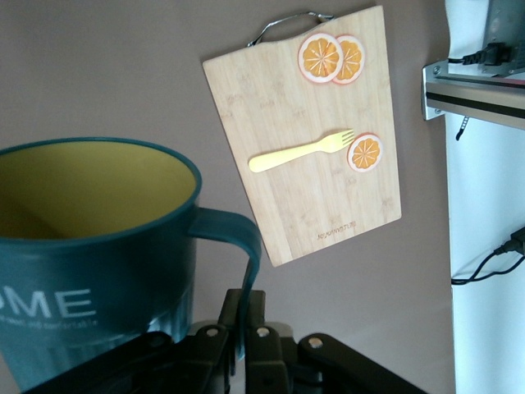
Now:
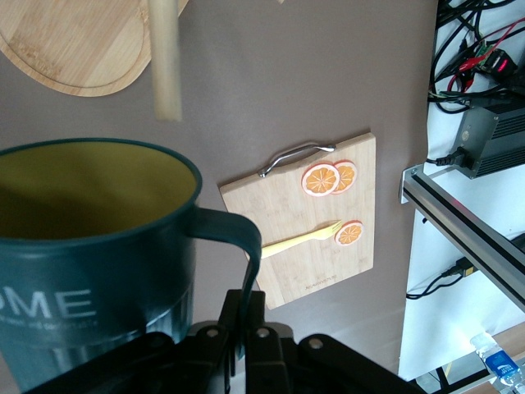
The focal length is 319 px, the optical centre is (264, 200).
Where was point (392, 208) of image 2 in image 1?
[416, 127]
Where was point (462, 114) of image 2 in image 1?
[488, 0]
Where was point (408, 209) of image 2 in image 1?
[436, 132]
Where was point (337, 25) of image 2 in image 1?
out of view
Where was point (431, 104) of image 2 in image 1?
out of view
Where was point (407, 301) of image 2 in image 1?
[453, 289]
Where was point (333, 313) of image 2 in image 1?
[358, 294]
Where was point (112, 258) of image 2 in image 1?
on the gripper
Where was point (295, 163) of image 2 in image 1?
[289, 36]
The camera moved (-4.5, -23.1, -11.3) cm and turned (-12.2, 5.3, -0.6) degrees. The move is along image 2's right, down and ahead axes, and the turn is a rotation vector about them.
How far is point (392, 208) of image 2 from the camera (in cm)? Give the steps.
In image 1: (416, 127)
Lens distortion: small
Corrected for the turn = (416, 127) rotated by (12.2, -5.3, 0.6) degrees = (392, 57)
Parallax in y = 57 − 208 = -151 px
Pixels from centre = 57 − 200 = -143 px
Depth = (focal length × move down − pixels from centre × move ahead) / parallax = (319 × (-23.1) − (-143) × (-11.3)) / (-151) = (-7368.9 − 1615.9) / (-151) = -8984.8 / (-151) = 59.5 cm
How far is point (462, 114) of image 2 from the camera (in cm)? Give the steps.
In image 1: (488, 0)
Lens distortion: small
Corrected for the turn = (488, 0) rotated by (12.2, -5.3, 0.6) degrees = (483, -90)
Parallax in y = -90 − 114 = -204 px
Pixels from centre = -90 − 200 = -290 px
Depth = (focal length × move down − pixels from centre × move ahead) / parallax = (319 × (-23.1) − (-290) × (-11.3)) / (-204) = (-7368.9 − 3277) / (-204) = -10645.9 / (-204) = 52.2 cm
